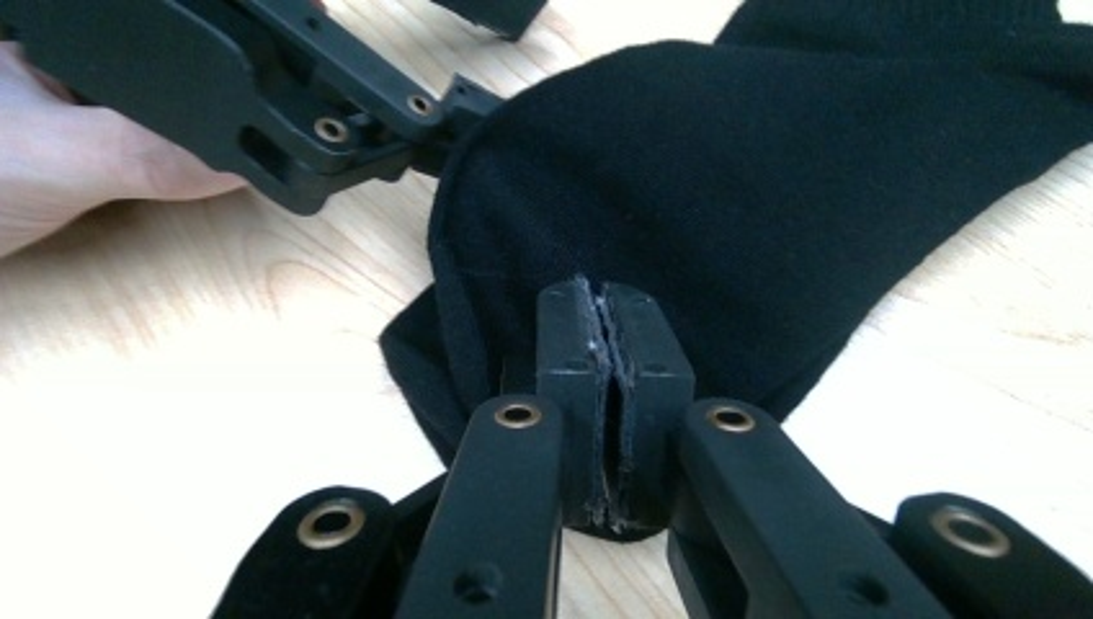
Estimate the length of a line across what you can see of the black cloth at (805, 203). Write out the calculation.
Actual span ≈ 14.3 cm
Opposite edges: (430, 250), (1039, 175)
Span in pixels = √((1039 - 430)² + (250 - 175)²) = 614 px
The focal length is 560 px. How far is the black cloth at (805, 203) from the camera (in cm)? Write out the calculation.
Distance from the camera = focal length × actual span / span in pixels = 560 × 14.3 / 614 = 13.0 cm
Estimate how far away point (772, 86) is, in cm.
14.0
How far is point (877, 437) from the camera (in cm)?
12.2
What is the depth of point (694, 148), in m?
0.132
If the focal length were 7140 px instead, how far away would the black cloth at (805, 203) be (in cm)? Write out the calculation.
Distance from the camera = focal length × actual span / span in pixels = 7140 × 14.3 / 614 = 166.3 cm
